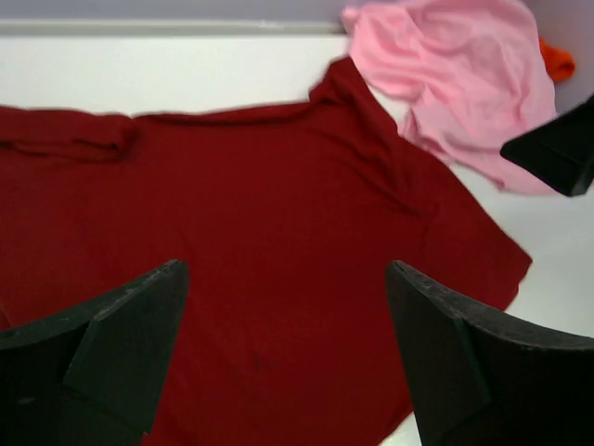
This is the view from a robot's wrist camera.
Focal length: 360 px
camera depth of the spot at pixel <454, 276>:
47.8 cm
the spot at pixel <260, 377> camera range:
37.1 cm
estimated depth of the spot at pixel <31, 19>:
48.4 cm
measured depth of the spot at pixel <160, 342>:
12.4 cm
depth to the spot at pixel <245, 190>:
45.5 cm
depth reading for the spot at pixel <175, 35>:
53.2 cm
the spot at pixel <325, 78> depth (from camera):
54.7 cm
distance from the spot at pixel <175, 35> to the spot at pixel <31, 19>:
18.4 cm
